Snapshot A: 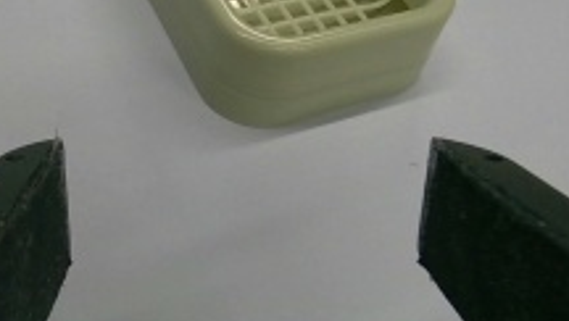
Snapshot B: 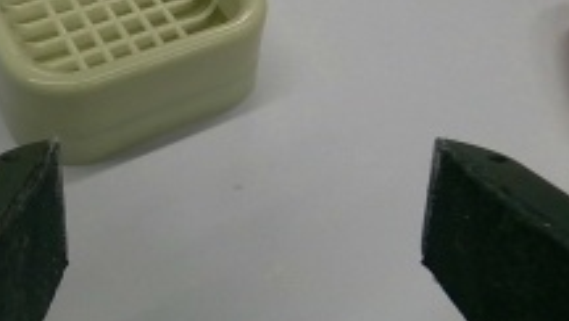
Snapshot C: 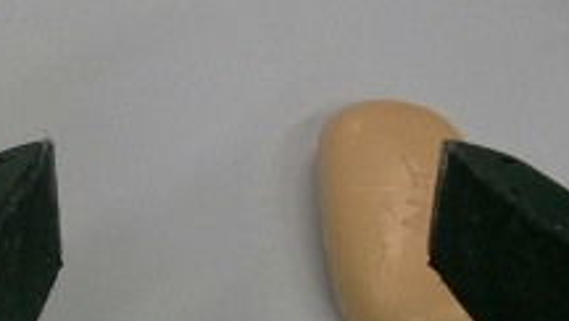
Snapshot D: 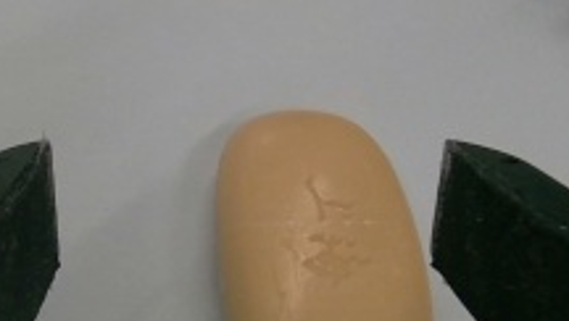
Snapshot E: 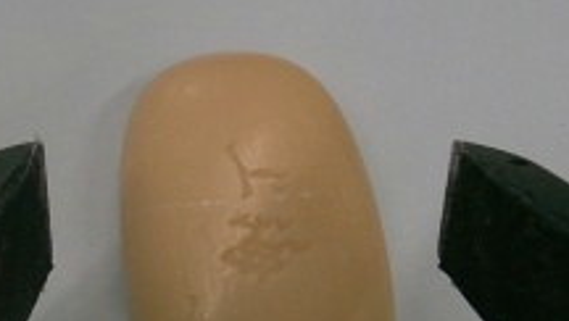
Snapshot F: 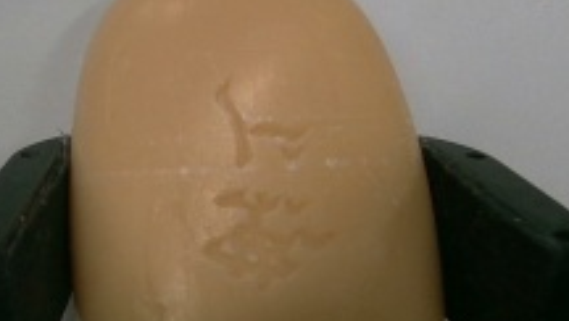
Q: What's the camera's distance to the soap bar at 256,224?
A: Roughly 3.0 inches
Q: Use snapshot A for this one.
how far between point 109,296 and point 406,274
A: Roughly 3.3 inches
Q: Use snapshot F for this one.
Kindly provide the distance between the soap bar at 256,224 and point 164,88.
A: Roughly 0.9 inches
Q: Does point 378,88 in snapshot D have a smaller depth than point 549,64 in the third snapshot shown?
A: Yes
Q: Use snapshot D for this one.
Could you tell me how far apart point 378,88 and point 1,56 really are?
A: Roughly 5.5 inches
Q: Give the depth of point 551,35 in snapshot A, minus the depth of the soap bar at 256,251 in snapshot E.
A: 5.1 inches
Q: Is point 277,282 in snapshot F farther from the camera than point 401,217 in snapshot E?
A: No
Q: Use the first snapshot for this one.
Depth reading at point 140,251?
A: Roughly 6.1 inches
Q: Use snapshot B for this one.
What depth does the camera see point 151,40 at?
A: Roughly 7.2 inches
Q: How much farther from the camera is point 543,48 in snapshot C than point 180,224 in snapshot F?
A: 8.1 inches
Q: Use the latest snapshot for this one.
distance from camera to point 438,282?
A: Roughly 3.5 inches
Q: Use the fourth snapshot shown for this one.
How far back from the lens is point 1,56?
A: Roughly 7.6 inches
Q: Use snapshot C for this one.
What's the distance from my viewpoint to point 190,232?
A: Roughly 7.5 inches
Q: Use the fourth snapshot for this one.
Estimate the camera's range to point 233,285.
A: Roughly 6.1 inches
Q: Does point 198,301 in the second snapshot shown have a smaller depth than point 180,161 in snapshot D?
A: Yes
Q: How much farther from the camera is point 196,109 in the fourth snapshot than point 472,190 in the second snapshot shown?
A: 4.2 inches
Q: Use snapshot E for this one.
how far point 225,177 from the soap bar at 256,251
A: Roughly 0.7 inches
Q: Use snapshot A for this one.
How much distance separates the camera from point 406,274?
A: Roughly 6.7 inches
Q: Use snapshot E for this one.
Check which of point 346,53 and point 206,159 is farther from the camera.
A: Point 346,53
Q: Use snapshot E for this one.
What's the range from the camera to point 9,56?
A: Roughly 6.0 inches
